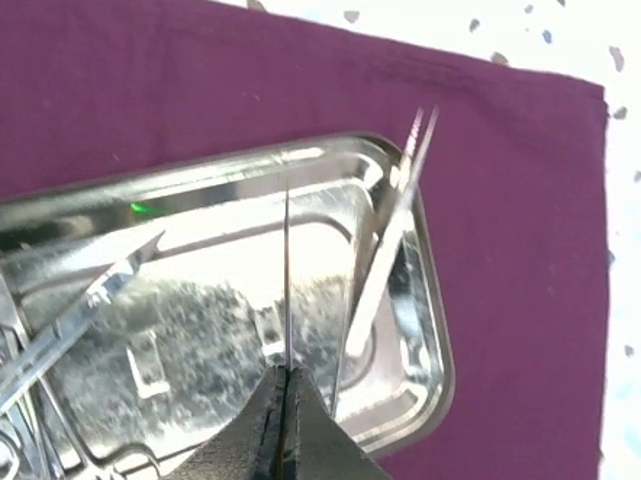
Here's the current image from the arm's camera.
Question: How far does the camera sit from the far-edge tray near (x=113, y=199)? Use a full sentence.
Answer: Measured from the camera, the far-edge tray near (x=113, y=199) is 247mm away.

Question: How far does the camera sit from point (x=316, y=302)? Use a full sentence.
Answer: Measured from the camera, point (x=316, y=302) is 287mm away.

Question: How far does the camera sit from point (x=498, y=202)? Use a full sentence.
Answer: Measured from the camera, point (x=498, y=202) is 335mm away.

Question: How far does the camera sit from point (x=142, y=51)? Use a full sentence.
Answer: Measured from the camera, point (x=142, y=51) is 256mm away.

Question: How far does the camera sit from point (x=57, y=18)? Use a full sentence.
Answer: Measured from the camera, point (x=57, y=18) is 243mm away.

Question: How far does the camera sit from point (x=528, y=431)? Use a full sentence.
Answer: Measured from the camera, point (x=528, y=431) is 343mm away.

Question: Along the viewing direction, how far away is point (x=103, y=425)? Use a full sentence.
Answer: From the lens, point (x=103, y=425) is about 244mm away.

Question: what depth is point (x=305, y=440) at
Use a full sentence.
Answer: From the lens, point (x=305, y=440) is about 93mm away.

